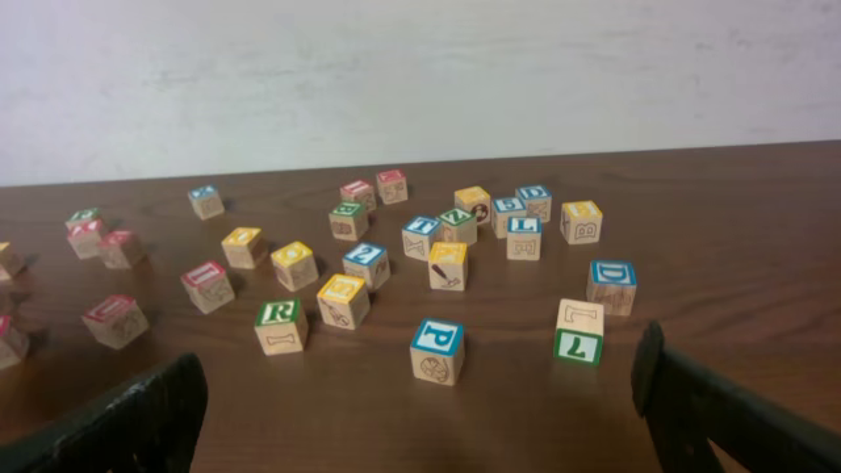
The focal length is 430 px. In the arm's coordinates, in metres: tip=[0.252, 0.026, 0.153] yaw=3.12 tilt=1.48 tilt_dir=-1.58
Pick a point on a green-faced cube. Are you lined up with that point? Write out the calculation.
Green-faced cube: pixel (577, 344)
Where the gripper would land if it went straight down: below the picture
Gap right in the picture ≈ 0.092 m
Gap up in the picture ≈ 0.149 m
Picture right, in the arm's axes = (cos(yaw), sin(yaw)) = (cos(3.12), sin(3.12)) = (-1.000, 0.022)
Picture up, in the arm's axes = (-sin(yaw), cos(yaw)) = (-0.022, -1.000)
Move = gap right * picture right + gap up * picture up = 0.092 * (-1.000, 0.022) + 0.149 * (-0.022, -1.000) = (-0.095, -0.147) m
Target = tip + move = (0.252, 0.026) + (-0.095, -0.147) = (0.157, -0.121) m
Distance to move = sqrt((-0.095)^2 + (-0.147)^2) = 0.175 m
Lined up (within 0.02 m)? 0.175 >= 0.02, so no
